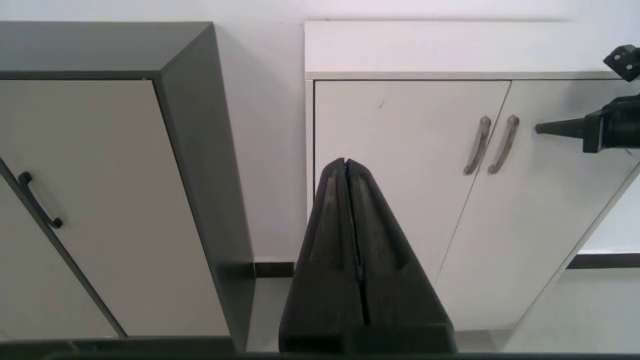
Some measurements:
The actual distance between the handles at (x=479, y=146) and point (x=62, y=270) is close to 716 millimeters.
The estimated distance from point (x=106, y=108) to point (x=452, y=114) is 417 millimeters.
From the viewpoint of this photo, the handles at (x=479, y=146) is 444 millimeters away.
